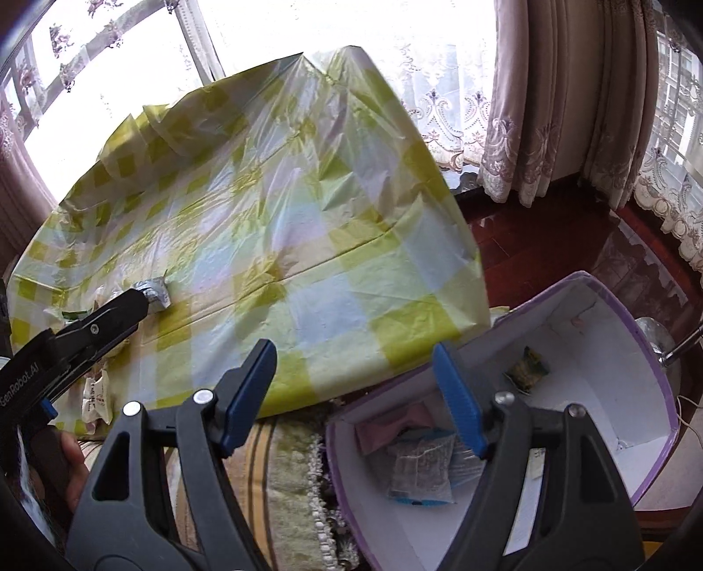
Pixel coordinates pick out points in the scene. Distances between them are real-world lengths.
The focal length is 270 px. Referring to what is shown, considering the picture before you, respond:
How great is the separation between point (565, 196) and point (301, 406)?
1.618m

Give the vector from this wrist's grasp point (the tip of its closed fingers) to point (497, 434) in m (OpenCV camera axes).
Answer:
(0.041, 0.011, -0.067)

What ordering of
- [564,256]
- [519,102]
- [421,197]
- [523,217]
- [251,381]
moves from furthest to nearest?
[523,217] → [564,256] → [519,102] → [421,197] → [251,381]

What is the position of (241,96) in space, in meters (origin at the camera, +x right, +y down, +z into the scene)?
(-0.253, -0.395, 0.468)

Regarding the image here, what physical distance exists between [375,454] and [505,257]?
38.78 inches

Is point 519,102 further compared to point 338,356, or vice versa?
point 519,102

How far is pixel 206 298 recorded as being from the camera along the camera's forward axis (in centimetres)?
25.7

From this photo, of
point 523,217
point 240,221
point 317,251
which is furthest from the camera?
point 523,217

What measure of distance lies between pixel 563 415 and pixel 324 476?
169mm

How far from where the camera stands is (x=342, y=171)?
298mm

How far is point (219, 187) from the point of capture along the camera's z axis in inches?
15.89

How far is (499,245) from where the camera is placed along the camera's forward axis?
1.024 m

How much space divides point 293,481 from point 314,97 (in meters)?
0.451

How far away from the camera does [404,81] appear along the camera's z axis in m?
0.715

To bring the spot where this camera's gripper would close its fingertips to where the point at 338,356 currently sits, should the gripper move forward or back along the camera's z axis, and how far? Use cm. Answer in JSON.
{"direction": "forward", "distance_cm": 6.4}

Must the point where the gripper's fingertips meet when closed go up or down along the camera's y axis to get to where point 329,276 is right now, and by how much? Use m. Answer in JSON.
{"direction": "up", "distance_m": 0.034}

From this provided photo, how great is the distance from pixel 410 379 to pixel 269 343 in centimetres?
14.3

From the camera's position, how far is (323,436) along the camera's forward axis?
0.613ft

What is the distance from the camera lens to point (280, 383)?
18.7cm

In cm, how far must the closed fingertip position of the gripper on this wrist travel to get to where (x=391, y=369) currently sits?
6.9

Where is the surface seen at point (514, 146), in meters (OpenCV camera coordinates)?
(0.573, -0.458, 0.775)

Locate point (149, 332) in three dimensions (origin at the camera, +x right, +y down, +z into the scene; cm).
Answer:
(-24.2, 6.9, 24.4)

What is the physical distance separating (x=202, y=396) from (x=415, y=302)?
0.558ft

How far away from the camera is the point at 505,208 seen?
1.139 metres

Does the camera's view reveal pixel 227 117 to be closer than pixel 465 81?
Yes

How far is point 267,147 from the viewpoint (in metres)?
0.403

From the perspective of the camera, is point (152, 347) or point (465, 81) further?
point (465, 81)
